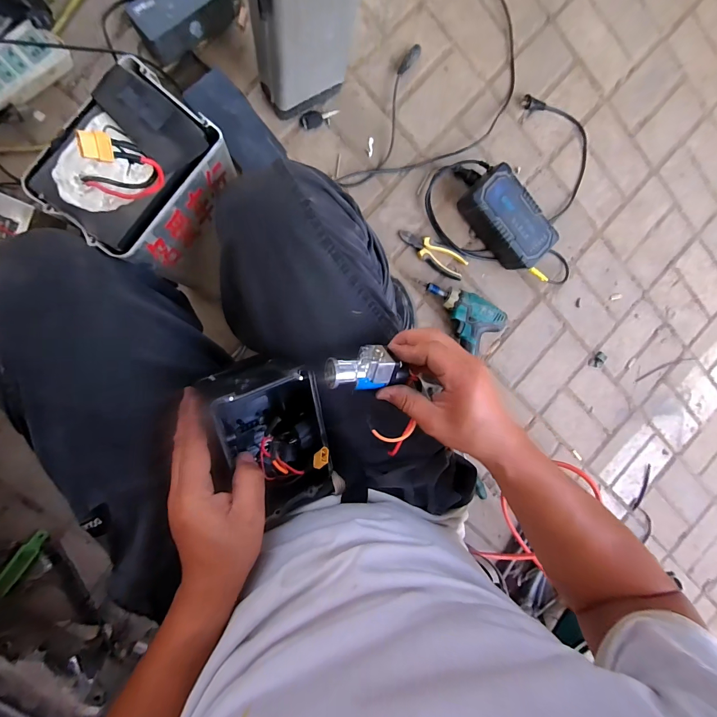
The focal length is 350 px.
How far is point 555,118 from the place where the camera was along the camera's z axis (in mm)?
735

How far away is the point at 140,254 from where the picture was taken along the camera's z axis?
0.956 ft

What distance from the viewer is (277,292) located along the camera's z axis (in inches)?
11.70

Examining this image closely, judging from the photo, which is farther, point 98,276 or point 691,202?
point 691,202

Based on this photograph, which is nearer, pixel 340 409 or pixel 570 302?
pixel 340 409

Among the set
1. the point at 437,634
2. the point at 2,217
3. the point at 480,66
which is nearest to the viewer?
the point at 437,634

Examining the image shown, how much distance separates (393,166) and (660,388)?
0.84m

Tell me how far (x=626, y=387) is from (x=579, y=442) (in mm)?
177

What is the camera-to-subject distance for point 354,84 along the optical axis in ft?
2.19

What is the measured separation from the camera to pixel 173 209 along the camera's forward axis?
29.0 cm

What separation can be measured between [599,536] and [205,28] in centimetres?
89.1

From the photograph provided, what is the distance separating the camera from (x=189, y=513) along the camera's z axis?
252mm

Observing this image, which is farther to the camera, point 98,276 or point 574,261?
point 574,261

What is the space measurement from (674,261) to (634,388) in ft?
1.05

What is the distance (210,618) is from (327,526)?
0.11 meters

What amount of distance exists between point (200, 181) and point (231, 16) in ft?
1.72

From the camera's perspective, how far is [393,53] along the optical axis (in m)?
0.67

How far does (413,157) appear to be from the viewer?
69.5cm

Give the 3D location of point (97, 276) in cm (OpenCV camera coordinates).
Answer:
(-19.6, -6.2, 26.3)

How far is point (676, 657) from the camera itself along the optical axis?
228 millimetres

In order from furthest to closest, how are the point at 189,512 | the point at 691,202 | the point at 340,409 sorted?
the point at 691,202, the point at 340,409, the point at 189,512

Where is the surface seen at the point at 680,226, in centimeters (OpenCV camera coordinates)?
(75.5, -31.0, 81.9)

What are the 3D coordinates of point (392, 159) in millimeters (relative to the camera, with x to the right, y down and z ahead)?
(67, -393, 689)
